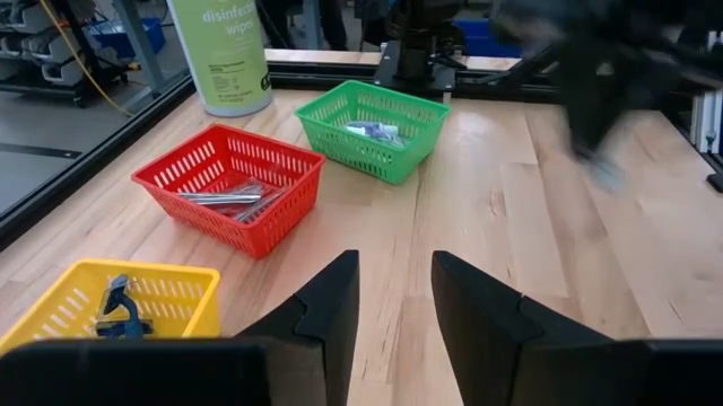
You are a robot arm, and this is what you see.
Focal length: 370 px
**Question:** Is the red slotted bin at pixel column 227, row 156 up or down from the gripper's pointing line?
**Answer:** down

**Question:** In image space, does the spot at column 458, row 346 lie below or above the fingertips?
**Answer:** below

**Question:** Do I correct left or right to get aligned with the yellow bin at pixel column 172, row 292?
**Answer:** left

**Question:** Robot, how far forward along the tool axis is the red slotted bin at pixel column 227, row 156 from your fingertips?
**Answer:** 31.6 cm

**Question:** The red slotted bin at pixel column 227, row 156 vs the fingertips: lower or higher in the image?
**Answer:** higher

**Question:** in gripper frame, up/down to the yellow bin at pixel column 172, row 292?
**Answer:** 9.5 cm down

